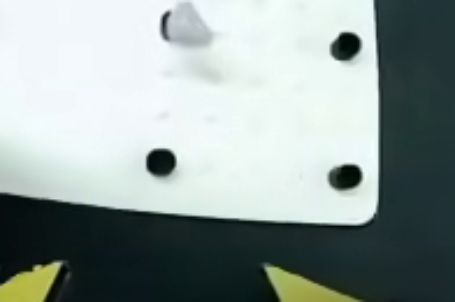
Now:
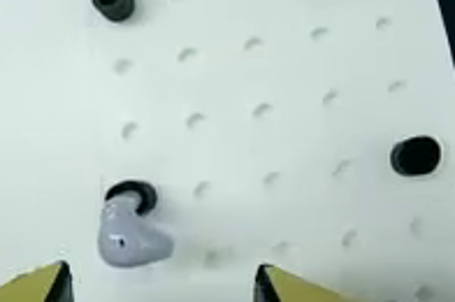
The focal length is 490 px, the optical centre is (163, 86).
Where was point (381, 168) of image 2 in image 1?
[324, 52]
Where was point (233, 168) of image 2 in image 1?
[237, 28]
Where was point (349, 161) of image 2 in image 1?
[306, 43]
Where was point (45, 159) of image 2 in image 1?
out of view
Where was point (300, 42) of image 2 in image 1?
out of view
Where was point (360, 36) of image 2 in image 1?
out of view
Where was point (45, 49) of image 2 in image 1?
out of view
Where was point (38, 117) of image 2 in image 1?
out of view
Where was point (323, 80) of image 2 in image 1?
out of view
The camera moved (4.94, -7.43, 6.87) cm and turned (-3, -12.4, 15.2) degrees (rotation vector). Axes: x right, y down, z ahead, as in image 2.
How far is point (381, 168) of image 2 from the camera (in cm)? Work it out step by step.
Same point in image 1: (324, 52)
Lens distortion: too large to triangulate
Depth by eye ≈ 12.7 cm
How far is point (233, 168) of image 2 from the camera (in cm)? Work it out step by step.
Same point in image 1: (237, 28)
Lens distortion: small
With the camera's turn undone = (237, 28) rotated by (3, 12.4, -15.2) degrees = (328, -35)
Disparity in y = -35 - 168 = -203 px
Pixels from centre = -35 - 86 = -121 px
Depth = (focal length · move down - pixels from centre · move ahead) / disparity = (490 · (-7.43) - (-121) · 6.87) / (-203) = (-3640.7 - (-831.27)) / (-203) = -2809.43 / (-203) = 13.8 cm
